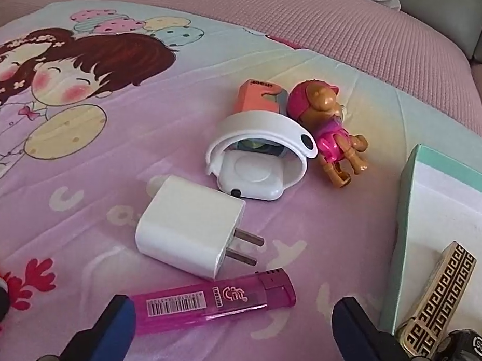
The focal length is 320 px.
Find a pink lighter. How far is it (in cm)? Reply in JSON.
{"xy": [213, 302], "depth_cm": 13.8}
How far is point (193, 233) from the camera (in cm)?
14.3
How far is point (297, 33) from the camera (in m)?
0.369
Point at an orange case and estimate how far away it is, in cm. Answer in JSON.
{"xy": [260, 97], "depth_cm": 21.8}
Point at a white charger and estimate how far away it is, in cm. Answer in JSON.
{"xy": [190, 234], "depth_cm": 14.2}
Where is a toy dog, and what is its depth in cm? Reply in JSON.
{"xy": [330, 130], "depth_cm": 17.9}
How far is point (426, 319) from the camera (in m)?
0.124
